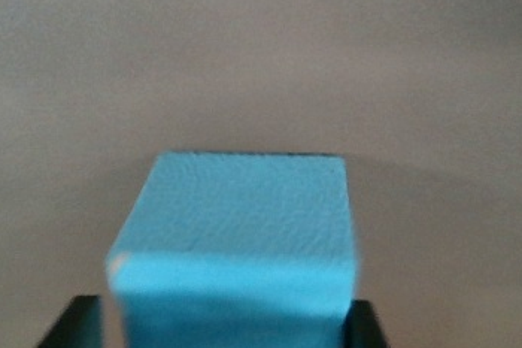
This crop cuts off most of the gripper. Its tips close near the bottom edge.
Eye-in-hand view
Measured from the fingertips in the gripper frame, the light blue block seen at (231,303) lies 0.4 cm right, 2.2 cm up and 2.6 cm back.
